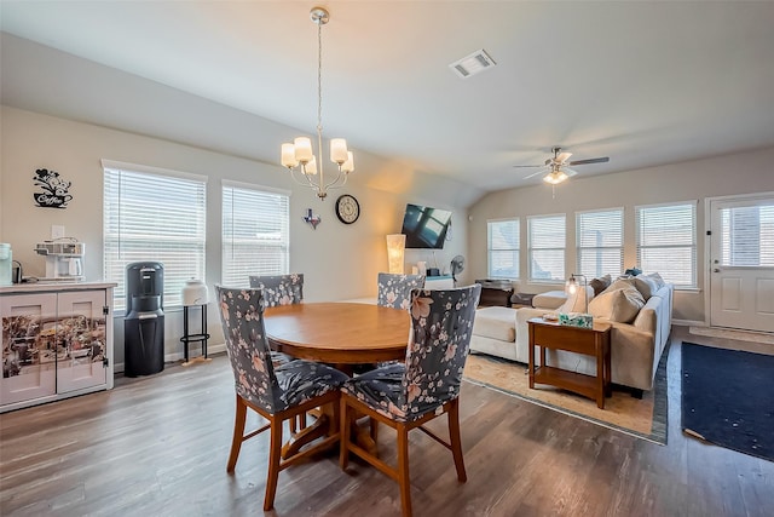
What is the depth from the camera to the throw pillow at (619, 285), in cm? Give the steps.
Opposite edges: (603, 291), (637, 289)
True size across the line of sight ≈ 33.3 cm
Size in pixels = √((637 - 603)² + (291 - 289)²) = 34 px
Focal length ≈ 320 px
Distance from the camera = focal length × true size / size in pixels = 320 × 33.3 / 34 = 313.4 cm
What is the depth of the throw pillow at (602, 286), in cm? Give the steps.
Opposite edges: (592, 288), (611, 275)
True size across the line of sight ≈ 26.7 cm
Size in pixels = √((611 - 592)² + (288 - 275)²) = 23 px
Distance from the camera = focal length × true size / size in pixels = 320 × 26.7 / 23 = 371.5 cm
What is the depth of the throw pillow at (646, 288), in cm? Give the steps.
Opposite edges: (633, 277), (648, 299)
True size across the line of sight ≈ 27.9 cm
Size in pixels = √((648 - 633)² + (299 - 277)²) = 27 px
Distance from the camera = focal length × true size / size in pixels = 320 × 27.9 / 27 = 330.7 cm
